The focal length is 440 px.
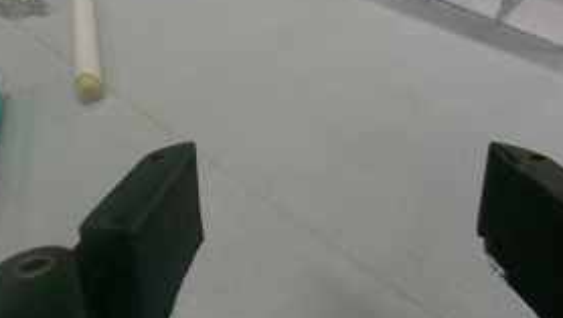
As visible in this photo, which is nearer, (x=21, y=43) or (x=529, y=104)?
(x=529, y=104)

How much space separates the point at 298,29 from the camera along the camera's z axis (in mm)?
246

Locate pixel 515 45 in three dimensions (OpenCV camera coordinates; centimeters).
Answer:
(12.4, -6.0, 22.5)

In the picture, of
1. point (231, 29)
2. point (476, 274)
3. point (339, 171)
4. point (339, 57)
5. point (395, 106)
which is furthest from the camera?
point (231, 29)

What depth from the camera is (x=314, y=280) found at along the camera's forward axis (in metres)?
0.155

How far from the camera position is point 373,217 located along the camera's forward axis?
0.553 feet

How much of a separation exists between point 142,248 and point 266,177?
0.115 meters

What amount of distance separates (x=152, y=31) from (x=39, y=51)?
2.49 inches

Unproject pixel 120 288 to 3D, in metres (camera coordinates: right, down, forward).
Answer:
(-0.025, 0.020, 0.070)

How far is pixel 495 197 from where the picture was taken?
0.303 ft

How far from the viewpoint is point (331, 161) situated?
0.187m

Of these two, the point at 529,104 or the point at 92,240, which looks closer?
the point at 92,240

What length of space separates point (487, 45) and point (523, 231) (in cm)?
17.3

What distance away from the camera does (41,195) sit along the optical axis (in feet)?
0.614

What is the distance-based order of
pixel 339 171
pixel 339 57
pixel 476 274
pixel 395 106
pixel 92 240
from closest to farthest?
pixel 92 240
pixel 476 274
pixel 339 171
pixel 395 106
pixel 339 57

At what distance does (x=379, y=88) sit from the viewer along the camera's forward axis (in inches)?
8.35

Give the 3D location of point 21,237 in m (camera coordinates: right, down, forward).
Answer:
(-0.100, 0.030, 0.175)

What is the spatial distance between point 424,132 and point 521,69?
6.9cm

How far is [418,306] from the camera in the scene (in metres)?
0.147

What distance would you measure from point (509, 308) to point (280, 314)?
0.250 feet

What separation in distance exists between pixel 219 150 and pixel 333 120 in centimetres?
5.3

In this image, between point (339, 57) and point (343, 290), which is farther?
point (339, 57)

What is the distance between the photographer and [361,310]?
0.484 ft
